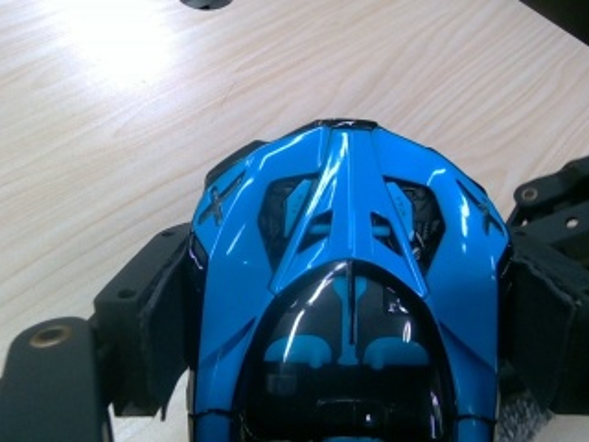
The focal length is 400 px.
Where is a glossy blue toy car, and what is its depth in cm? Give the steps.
Position in the image: (350, 245)
Endpoints: (194, 279), (499, 279)
Size in pixels = 499 − 194 = 305 px
Actual size ≈ 5.5 cm
Distance = focal length × actual size / size in pixels = 400 × 5.5 / 305 = 7.2 cm
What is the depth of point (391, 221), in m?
0.073
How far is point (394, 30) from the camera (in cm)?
34.3
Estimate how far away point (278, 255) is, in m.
0.072
